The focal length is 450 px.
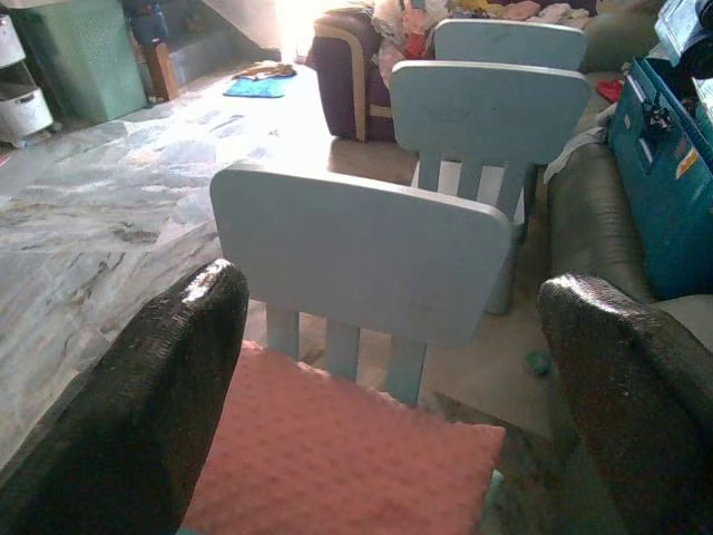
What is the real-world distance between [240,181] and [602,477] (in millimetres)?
523

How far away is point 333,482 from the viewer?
43.4 centimetres

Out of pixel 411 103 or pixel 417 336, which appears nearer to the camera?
pixel 417 336

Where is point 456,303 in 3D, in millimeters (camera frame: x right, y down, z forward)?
(114, 46, 523)

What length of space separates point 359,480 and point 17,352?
111.9 centimetres

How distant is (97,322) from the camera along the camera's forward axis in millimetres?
1216

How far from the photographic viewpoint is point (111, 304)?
4.148 ft

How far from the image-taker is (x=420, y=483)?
0.437 metres

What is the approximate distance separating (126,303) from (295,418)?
97.2 cm

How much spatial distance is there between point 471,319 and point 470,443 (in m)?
0.134

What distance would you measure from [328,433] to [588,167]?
2.606ft

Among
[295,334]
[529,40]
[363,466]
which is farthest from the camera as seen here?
[529,40]

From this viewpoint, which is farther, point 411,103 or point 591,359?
point 411,103

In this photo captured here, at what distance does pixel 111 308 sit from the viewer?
1.257m

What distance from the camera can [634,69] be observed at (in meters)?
0.894

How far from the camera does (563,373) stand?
0.094 meters

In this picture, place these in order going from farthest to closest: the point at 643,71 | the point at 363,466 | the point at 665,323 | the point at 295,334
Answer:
the point at 643,71, the point at 295,334, the point at 363,466, the point at 665,323

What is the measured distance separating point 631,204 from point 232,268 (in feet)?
2.814

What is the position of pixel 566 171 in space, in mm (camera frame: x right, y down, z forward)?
(472, -208, 1024)

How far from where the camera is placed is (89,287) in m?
1.321

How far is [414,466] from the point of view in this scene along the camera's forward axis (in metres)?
0.450

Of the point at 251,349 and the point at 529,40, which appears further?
the point at 529,40

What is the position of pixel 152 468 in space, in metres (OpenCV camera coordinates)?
(-0.028, 0.028, 0.062)
